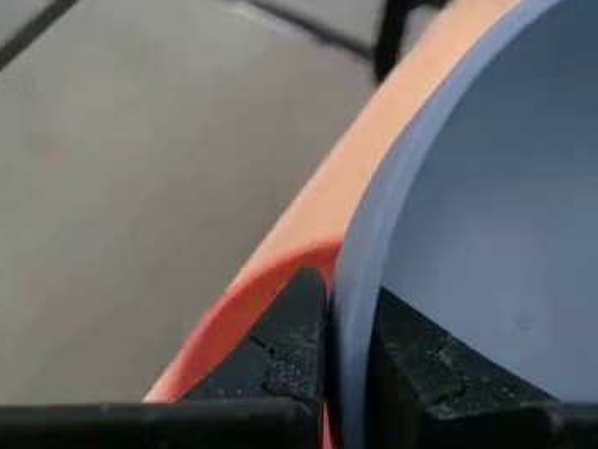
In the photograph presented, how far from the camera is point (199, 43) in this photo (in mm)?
1606

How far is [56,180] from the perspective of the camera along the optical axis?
4.545ft

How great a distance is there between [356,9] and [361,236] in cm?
172.4

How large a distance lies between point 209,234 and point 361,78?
627 mm

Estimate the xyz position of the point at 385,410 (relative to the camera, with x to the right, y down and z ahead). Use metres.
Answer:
(0.011, 0.024, 0.074)

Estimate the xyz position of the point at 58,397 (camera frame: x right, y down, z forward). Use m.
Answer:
(-0.504, 0.361, 1.144)

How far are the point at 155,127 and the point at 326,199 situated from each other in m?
1.260

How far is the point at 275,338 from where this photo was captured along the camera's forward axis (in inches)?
2.97

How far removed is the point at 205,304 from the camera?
1.241 meters

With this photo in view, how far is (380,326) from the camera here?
8.1cm

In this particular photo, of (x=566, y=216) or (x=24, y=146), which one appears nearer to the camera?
(x=566, y=216)

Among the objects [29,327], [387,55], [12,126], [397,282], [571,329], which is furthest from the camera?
[12,126]

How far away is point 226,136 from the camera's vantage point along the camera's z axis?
1.451m

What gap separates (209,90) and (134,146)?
0.265 m

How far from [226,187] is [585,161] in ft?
4.172

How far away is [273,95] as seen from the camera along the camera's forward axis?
151.2cm

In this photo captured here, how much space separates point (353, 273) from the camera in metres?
0.086

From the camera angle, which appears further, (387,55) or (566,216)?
(387,55)

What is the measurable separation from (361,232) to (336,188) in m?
0.210

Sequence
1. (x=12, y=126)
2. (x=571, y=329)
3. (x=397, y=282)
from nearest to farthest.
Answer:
(x=397, y=282)
(x=571, y=329)
(x=12, y=126)

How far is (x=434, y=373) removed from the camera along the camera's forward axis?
6.6 cm

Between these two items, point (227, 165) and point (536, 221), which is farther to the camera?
point (227, 165)

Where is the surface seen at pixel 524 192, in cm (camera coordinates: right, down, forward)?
(5.3, -0.8, 13.0)
